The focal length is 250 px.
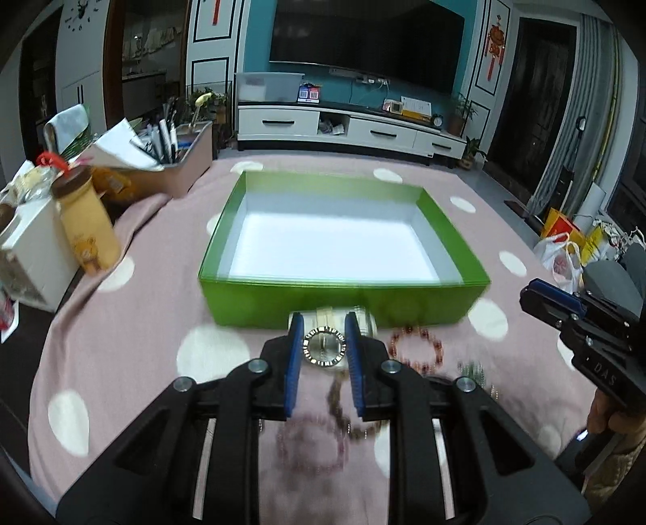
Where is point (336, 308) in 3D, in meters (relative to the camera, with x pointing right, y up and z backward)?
(0.011, -0.045, -0.209)

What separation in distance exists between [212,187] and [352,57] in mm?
1896

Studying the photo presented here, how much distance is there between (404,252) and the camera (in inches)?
13.57

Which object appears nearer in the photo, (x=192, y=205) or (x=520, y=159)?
(x=192, y=205)

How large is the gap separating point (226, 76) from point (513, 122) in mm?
2983

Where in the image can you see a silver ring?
(324, 349)

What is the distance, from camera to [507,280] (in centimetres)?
33.2

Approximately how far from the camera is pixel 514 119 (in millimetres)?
1867

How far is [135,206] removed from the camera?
1.036ft

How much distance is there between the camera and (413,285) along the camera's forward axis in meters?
0.197

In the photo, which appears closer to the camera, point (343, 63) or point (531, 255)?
point (531, 255)

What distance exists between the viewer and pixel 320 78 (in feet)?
5.514

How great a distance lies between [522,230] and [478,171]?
122.6 centimetres

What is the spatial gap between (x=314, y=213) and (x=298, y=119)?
1566 millimetres

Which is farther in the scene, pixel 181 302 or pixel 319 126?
pixel 319 126

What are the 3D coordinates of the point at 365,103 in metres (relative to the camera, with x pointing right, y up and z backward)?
(0.373, 1.344, -1.875)

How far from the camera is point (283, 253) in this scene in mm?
311

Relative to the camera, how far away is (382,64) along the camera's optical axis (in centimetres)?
157.4

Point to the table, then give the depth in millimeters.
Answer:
[133,323], 201 millimeters
